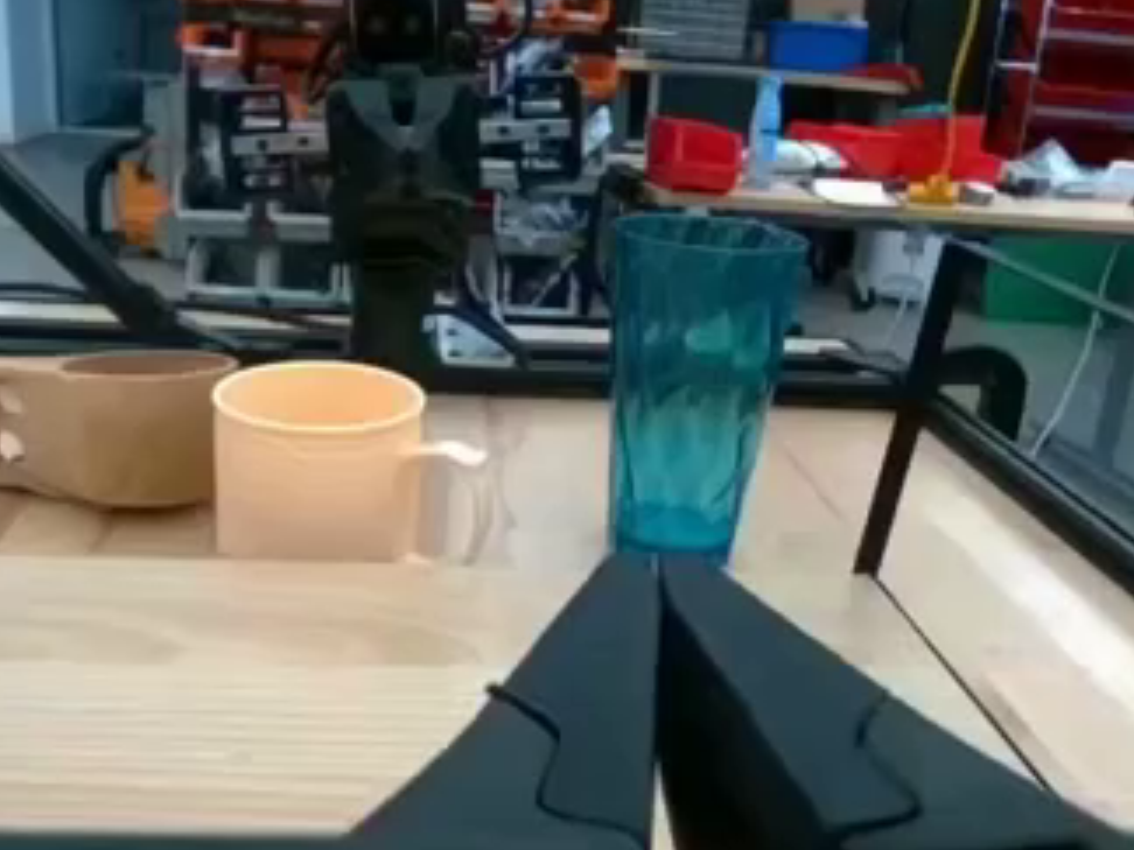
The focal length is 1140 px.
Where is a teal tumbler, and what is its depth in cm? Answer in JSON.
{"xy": [708, 274], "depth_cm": 49.0}
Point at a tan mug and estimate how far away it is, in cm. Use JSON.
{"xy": [327, 456], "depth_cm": 43.2}
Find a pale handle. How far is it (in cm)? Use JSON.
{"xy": [467, 456], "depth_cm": 44.8}
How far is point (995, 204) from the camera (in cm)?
252.5
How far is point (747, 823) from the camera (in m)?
0.07
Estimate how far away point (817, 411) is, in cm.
79.0
